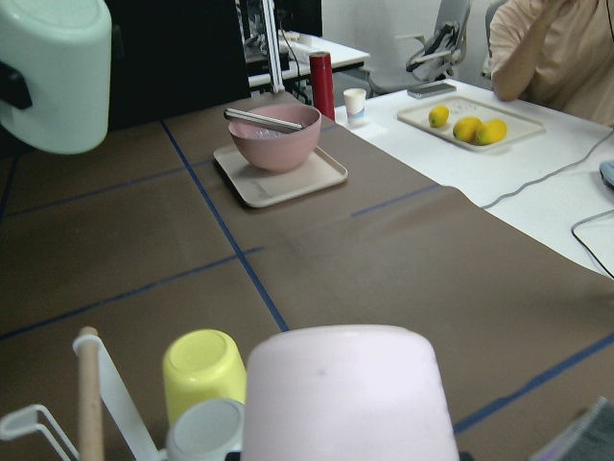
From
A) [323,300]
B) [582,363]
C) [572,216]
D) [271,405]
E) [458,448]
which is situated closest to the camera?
[271,405]

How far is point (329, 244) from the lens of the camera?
0.716 meters

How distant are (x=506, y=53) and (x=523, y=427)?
1349 millimetres

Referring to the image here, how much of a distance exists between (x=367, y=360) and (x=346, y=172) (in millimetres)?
804

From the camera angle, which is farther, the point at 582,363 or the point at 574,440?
the point at 582,363

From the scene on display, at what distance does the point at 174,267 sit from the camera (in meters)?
0.707

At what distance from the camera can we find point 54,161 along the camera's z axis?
1.156 meters

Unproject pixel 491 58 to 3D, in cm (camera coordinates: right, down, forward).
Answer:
(61.6, -57.4, 148.9)

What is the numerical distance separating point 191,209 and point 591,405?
0.694m

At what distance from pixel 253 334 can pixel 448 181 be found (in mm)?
682

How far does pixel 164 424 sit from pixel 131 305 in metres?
0.219

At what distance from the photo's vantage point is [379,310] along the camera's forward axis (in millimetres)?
578

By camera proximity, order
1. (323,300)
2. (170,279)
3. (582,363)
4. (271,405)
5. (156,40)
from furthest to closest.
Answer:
(156,40) > (170,279) > (323,300) > (582,363) > (271,405)

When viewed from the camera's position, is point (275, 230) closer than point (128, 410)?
No

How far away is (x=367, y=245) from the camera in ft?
2.303

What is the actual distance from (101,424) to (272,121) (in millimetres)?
739

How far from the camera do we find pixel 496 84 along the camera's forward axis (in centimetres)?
147.4

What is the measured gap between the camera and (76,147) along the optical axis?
40.4 centimetres

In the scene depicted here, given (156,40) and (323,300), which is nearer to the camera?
(323,300)

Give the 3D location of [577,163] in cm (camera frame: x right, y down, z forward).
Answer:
(64.4, -15.6, 106.1)

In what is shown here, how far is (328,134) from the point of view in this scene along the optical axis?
3.651ft

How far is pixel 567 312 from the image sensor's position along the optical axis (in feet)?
1.775

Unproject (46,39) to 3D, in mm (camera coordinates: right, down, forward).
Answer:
(-191, -138, 322)
